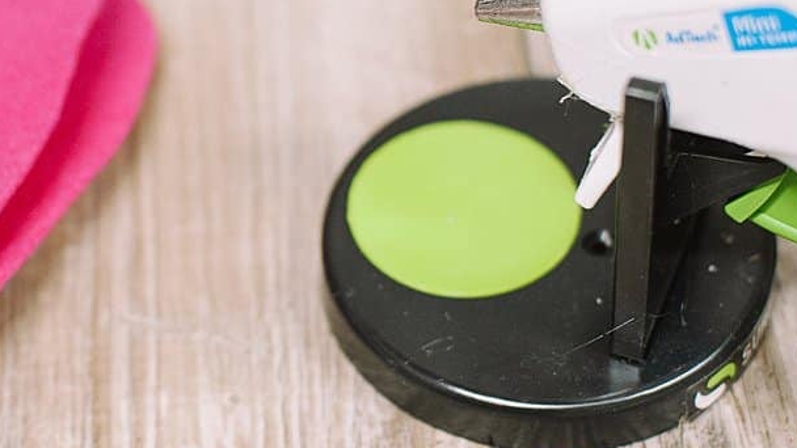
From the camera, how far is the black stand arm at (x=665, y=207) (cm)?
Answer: Looks like 42.1 cm.
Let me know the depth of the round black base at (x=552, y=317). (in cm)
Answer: Approximately 44.1 cm.
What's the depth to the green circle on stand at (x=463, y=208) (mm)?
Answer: Approximately 461 mm.
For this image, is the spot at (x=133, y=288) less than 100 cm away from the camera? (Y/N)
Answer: Y
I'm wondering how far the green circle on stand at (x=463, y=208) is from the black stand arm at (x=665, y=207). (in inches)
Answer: Somewhere around 2.0 in.
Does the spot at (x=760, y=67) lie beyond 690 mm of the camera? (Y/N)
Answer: N
